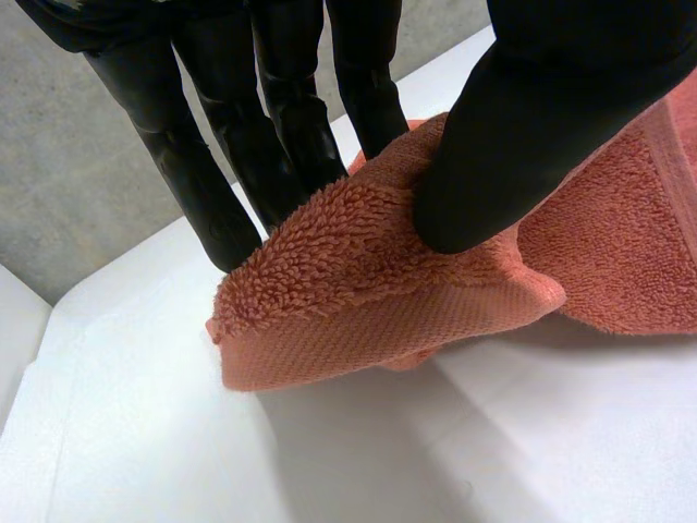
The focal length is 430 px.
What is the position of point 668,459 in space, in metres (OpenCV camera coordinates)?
(0.122, 0.074, 0.162)

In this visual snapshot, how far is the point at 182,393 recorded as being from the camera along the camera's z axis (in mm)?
316

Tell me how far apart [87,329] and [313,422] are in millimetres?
356

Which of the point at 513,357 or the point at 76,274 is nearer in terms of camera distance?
the point at 513,357

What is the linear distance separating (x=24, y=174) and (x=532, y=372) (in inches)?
24.92

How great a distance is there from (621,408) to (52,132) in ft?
2.144

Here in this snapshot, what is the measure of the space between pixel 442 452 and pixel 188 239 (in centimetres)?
44.9

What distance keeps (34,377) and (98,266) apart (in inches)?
8.73

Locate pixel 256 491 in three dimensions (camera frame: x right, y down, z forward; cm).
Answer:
(-5.0, 12.3, 23.0)

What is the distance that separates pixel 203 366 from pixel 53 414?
0.158 m

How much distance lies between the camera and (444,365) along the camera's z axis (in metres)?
0.241

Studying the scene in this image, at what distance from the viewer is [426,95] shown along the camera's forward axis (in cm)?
58.3

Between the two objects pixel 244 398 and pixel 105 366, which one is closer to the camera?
pixel 244 398

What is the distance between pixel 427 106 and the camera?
549 mm

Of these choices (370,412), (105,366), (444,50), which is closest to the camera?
(370,412)

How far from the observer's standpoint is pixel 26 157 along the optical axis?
21.24 inches

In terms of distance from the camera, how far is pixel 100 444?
311 millimetres

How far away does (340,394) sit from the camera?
255 mm

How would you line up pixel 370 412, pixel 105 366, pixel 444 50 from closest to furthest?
pixel 370 412, pixel 105 366, pixel 444 50

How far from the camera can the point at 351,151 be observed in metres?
0.544

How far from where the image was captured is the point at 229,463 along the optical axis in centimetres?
25.2

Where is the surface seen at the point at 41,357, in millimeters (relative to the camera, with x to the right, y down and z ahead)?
(-344, 104, 474)
